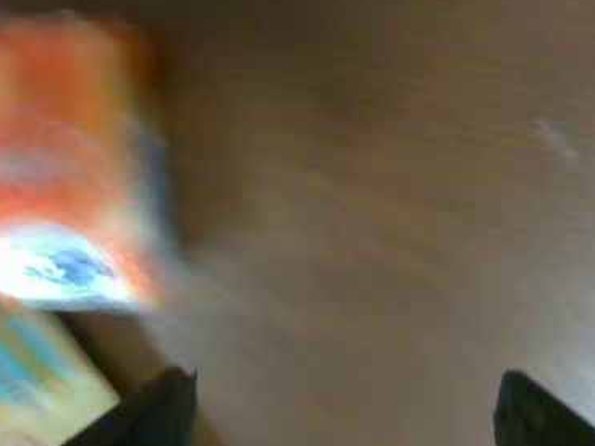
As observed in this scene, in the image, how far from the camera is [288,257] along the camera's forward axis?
0.16 metres

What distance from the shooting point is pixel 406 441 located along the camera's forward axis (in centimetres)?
16.8

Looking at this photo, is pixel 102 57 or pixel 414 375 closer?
pixel 102 57

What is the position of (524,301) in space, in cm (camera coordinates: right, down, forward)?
(6.5, 2.2, 14.5)

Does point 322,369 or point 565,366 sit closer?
point 565,366

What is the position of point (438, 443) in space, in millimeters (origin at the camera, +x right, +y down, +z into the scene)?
(45, 70, 165)

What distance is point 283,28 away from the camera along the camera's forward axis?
0.469ft

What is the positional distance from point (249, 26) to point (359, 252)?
72 millimetres

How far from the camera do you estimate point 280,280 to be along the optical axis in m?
0.17

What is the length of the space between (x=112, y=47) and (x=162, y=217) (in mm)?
53

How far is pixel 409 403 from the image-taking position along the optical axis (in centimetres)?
16.4

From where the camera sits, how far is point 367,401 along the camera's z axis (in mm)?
168

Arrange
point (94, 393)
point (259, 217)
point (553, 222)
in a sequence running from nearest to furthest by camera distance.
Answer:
point (553, 222)
point (259, 217)
point (94, 393)

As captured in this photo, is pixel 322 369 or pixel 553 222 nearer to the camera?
pixel 553 222

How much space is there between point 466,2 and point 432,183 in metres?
0.05

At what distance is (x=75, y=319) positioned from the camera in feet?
0.63

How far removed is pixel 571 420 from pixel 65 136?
0.430ft

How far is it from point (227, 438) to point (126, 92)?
0.395 ft

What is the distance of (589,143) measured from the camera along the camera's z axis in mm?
129

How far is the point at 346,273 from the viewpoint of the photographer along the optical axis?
15.8 centimetres

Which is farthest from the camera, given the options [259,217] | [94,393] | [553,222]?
[94,393]

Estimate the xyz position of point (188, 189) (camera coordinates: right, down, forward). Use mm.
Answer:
(-33, -10, 165)

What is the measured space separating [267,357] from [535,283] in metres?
0.09
